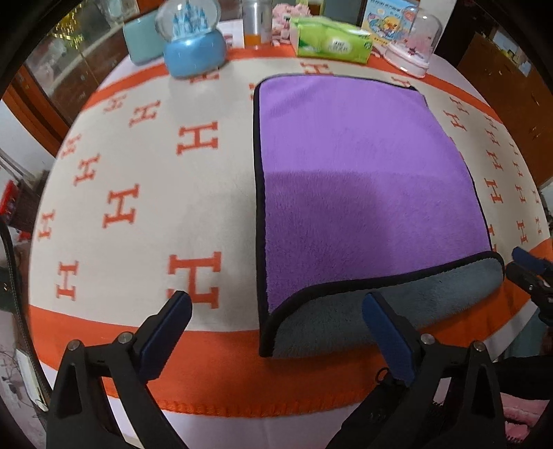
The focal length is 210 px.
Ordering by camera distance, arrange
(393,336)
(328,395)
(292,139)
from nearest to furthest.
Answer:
(393,336) → (328,395) → (292,139)

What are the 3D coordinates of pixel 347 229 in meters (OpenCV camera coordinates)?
(0.060, -0.004, 0.169)

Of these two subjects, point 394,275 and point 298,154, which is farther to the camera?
point 298,154

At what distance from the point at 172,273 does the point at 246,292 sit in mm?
65

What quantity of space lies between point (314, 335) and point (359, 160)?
0.540 ft

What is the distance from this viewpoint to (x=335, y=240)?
16.6 cm

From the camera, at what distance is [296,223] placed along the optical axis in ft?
0.56

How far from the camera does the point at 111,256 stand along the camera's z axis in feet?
0.53

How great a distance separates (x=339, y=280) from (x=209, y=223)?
0.11m

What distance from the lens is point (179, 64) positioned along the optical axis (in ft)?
0.70

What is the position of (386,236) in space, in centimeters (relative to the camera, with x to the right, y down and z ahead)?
(9.7, 0.2, 16.7)

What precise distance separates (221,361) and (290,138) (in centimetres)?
20.9

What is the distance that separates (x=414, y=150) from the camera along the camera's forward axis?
202 mm

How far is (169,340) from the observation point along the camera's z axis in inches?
3.29

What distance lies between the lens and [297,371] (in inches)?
5.40

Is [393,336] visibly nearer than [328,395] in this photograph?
Yes

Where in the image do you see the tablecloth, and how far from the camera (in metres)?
(145,179), 0.187 metres

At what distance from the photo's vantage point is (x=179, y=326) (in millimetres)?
96
